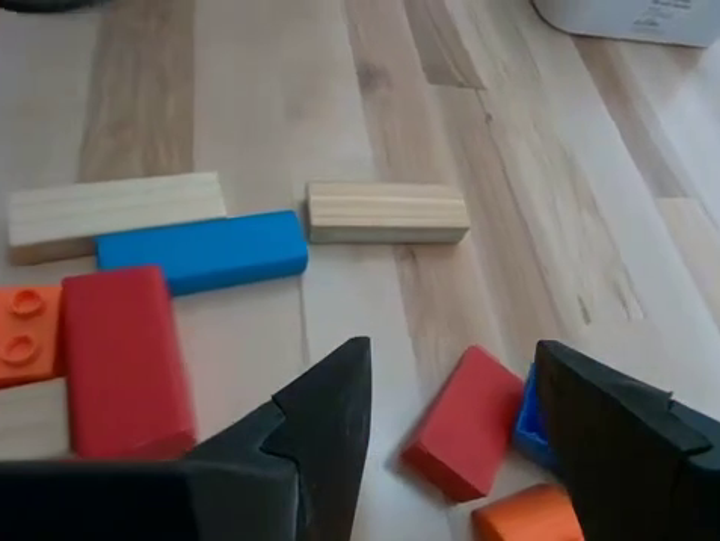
Input: Answer down or up: on screen, which way is the blue square block @ (216, 254) from the red block @ (129, 401)?
Output: up
Input: Which way sideways should the red block @ (129, 401) move so that it sits halfway across the photo horizontally?
Output: right
Input: Is the gripper on the left-hand side of the blue square block @ (216, 254)? True or false?
Output: False
